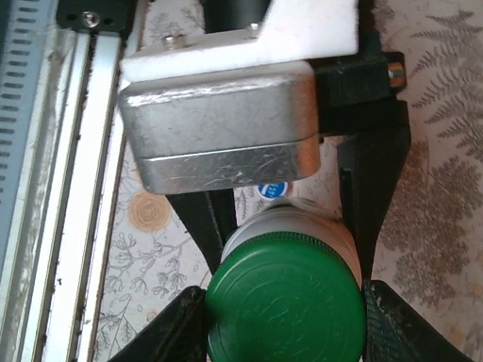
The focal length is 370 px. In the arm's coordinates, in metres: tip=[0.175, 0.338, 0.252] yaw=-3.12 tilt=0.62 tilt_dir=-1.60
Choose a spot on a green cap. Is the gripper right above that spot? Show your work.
Green cap: at (287, 316)
Spot straight below the gripper: (282, 301)
Error right in the picture ≈ 0.001 m
Error up in the picture ≈ -0.001 m
Picture right, in the arm's axes = (cos(yaw), sin(yaw)) = (cos(-3.12), sin(-3.12)) = (-1.000, -0.022)
Picture up, in the arm's axes = (-sin(yaw), cos(yaw)) = (0.022, -1.000)
Move = error right × picture right + error up × picture up = 0.001 × (-1.000, -0.022) + (-0.001) × (0.022, -1.000) = (-0.001, 0.001) m
New position = tip + move = (0.175, 0.338) + (-0.001, 0.001) = (0.174, 0.339) m
Length of the move = √((-0.001)² + 0.001²) = 0.001 m
Lined up (within 0.02 m)? 0.001 < 0.02, so yes
